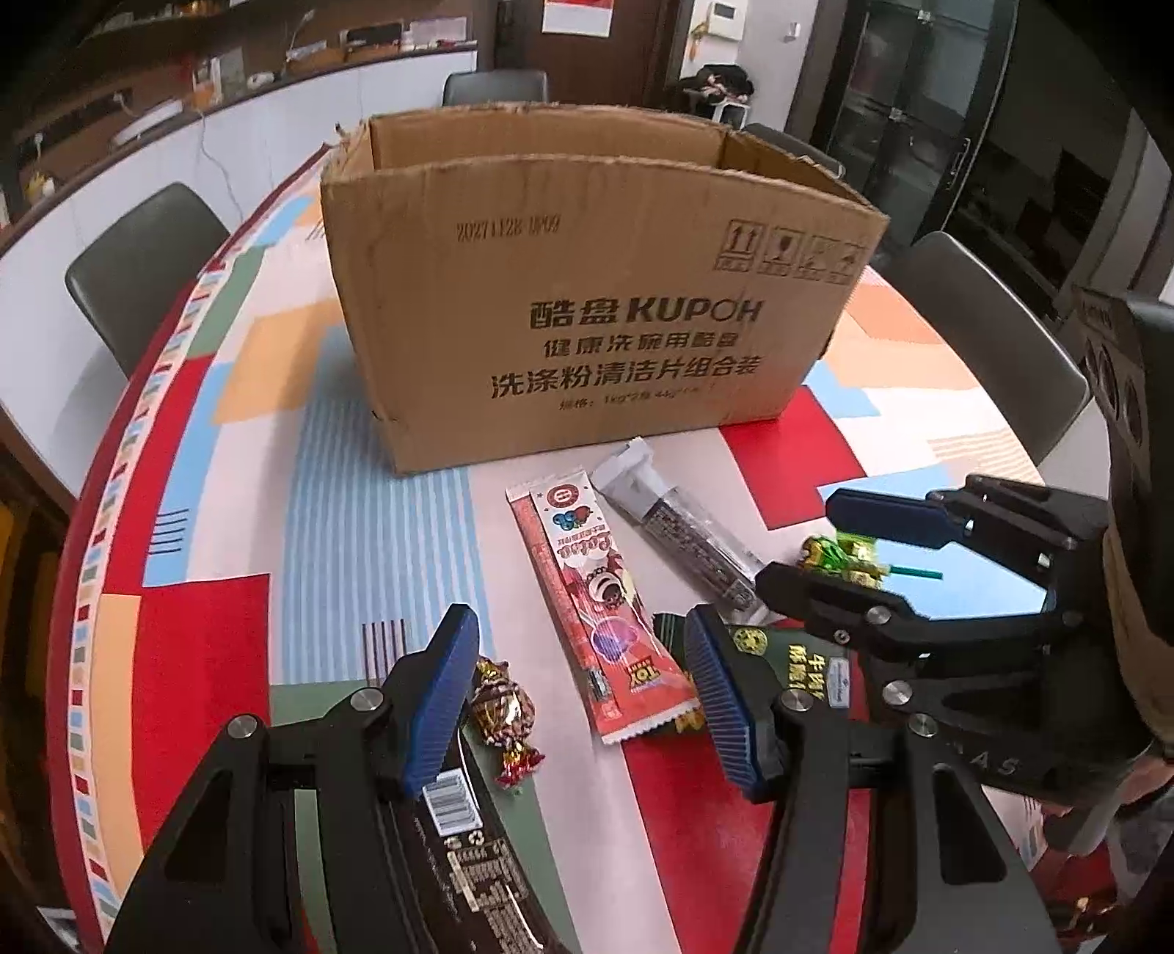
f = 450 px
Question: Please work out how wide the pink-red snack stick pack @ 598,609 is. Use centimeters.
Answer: 3.5 centimeters

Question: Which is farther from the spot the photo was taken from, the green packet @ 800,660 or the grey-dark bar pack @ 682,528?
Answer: the grey-dark bar pack

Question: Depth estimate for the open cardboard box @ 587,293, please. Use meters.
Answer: 0.152 meters

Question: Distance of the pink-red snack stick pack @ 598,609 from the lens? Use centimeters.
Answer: 17.8 centimeters

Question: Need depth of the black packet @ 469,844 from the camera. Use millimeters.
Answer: 121 millimeters

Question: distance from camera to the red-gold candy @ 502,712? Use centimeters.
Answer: 14.8 centimeters

